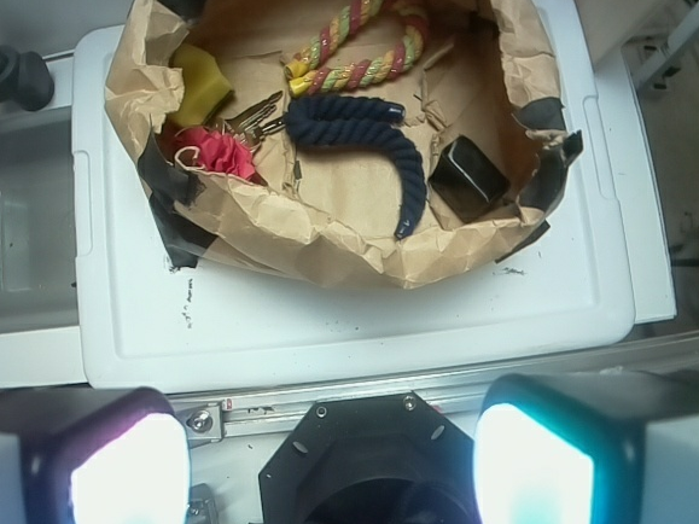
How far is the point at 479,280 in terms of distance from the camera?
297 mm

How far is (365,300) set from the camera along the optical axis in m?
0.293

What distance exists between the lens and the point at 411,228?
28.5 cm

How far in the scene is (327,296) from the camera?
29.2 centimetres

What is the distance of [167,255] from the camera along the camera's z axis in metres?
0.291

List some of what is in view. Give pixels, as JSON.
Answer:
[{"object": "brown paper nest", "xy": [314, 236]}, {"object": "blue rope", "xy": [368, 139]}, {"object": "red-yellow-green rope", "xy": [356, 42]}, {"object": "black box", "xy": [469, 175]}]

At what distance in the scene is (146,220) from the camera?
0.293 meters
